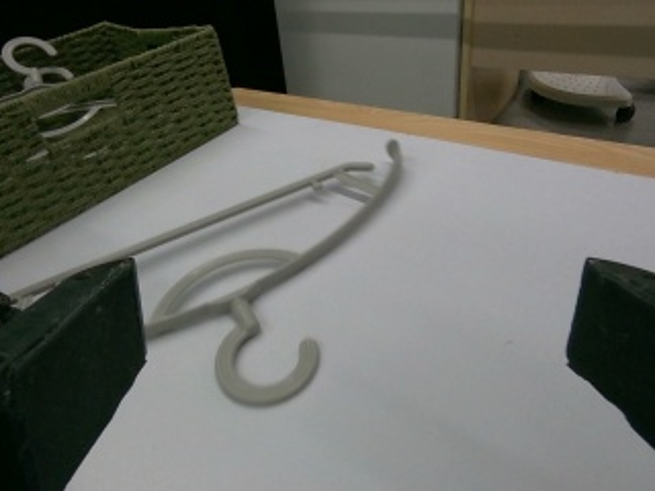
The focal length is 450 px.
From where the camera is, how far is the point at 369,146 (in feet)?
1.581

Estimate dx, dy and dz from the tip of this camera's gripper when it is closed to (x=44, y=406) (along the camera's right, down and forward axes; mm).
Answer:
(-44, 16, -53)

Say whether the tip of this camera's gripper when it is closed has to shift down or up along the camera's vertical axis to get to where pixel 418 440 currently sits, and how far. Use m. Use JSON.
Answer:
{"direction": "down", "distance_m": 0.092}

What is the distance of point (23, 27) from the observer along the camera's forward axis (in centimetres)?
111.7

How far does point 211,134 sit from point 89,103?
0.152 m

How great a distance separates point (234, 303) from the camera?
31.5 cm

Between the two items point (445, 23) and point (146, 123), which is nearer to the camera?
point (146, 123)

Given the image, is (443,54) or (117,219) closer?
(117,219)

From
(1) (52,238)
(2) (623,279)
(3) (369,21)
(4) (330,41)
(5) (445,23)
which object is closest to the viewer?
(2) (623,279)

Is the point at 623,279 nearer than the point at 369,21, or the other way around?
the point at 623,279

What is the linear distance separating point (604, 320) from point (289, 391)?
0.200 meters

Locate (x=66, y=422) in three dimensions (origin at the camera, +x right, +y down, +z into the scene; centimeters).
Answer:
(-3.9, 2.6, 6.4)

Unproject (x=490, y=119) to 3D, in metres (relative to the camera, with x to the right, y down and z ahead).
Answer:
(0.646, -0.500, 1.780)

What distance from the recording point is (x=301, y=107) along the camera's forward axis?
0.609 m

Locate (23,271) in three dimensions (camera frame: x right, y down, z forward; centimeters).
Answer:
(-27.0, 2.3, 38.5)

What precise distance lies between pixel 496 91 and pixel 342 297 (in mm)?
1688

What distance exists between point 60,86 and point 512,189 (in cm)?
42.0

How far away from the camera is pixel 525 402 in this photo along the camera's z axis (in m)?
0.235

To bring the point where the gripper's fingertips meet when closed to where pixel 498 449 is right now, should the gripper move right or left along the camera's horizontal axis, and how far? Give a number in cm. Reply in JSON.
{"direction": "right", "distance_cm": 7.7}

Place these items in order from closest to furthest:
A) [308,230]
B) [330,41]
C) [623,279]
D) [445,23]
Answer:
1. [623,279]
2. [308,230]
3. [445,23]
4. [330,41]

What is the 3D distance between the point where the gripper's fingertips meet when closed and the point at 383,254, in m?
0.231

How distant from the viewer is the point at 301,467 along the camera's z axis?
22.2 cm

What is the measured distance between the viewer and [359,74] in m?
1.659

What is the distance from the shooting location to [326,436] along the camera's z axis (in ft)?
0.764

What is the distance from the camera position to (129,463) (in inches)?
9.19

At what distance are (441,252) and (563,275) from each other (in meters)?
0.082

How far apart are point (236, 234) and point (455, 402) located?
22.8 centimetres
